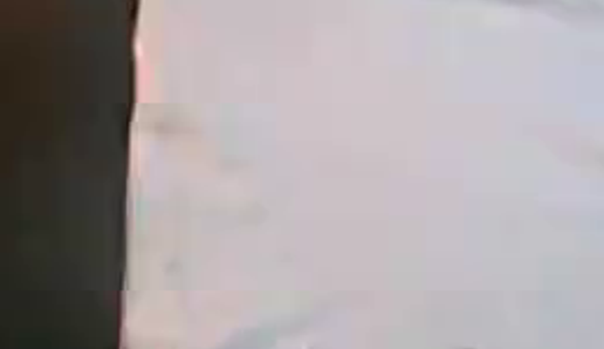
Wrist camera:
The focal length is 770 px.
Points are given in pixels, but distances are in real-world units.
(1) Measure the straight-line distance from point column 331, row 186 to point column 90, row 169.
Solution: 0.111 m
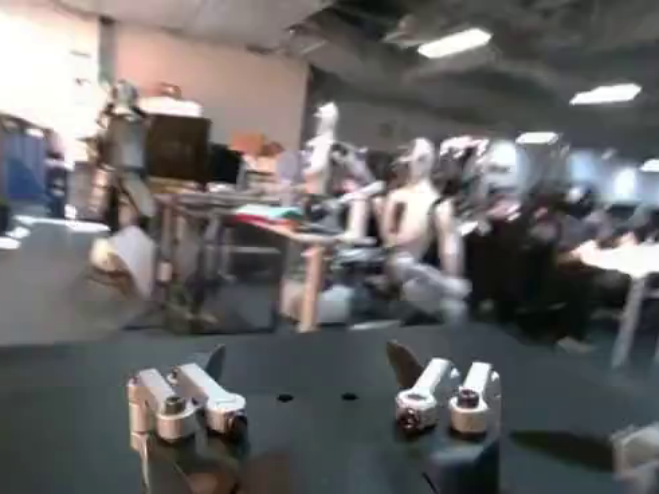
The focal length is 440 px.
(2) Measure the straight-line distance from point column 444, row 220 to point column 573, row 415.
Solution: 1.549 m
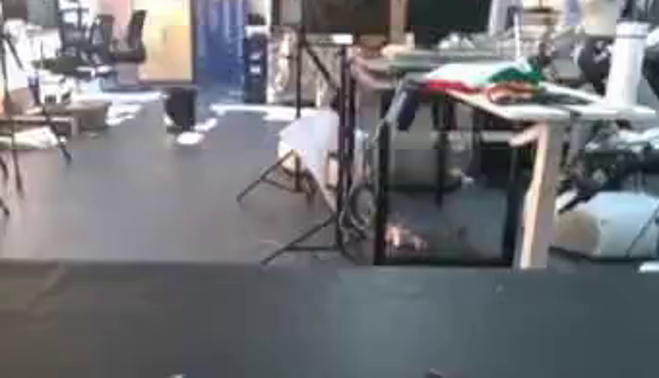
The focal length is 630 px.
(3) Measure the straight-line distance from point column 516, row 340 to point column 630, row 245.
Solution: 2.597 m
